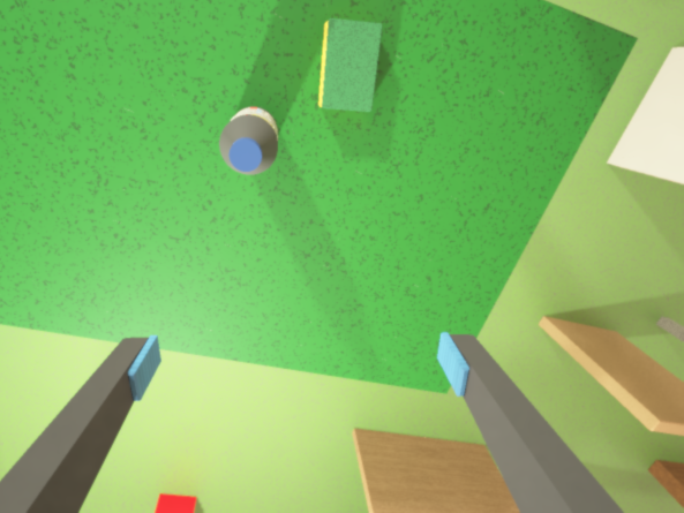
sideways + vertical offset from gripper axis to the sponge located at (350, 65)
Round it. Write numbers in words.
right six centimetres and up ten centimetres
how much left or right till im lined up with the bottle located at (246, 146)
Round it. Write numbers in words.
left five centimetres
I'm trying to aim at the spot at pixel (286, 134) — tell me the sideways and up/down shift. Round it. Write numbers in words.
left two centimetres and up two centimetres
